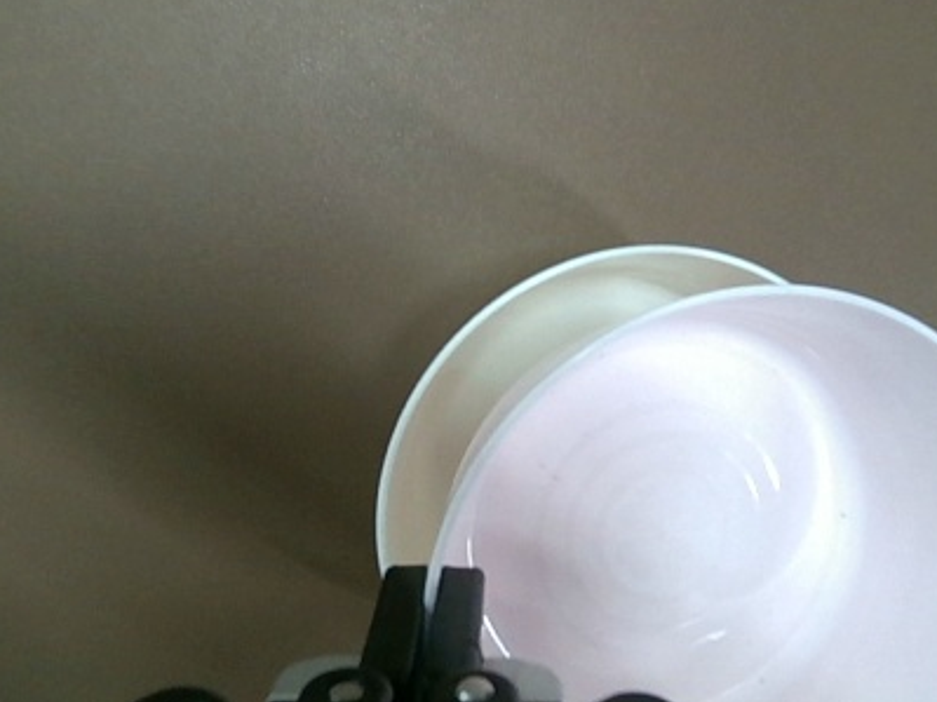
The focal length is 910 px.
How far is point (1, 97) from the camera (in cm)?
20.6
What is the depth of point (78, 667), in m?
0.227
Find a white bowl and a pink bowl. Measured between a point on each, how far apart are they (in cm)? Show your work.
White bowl: at (428, 433), depth ≈ 22.4 cm
Pink bowl: at (764, 527), depth ≈ 19.7 cm
Offset across the image ≈ 7.6 cm
Depth offset = 22.4 - 19.7 = 2.7 cm
Straight-line distance = √(offset across the image² + depth offset²) = √(7.6² + 2.7²) = 8.1 cm
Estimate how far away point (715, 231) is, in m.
0.239
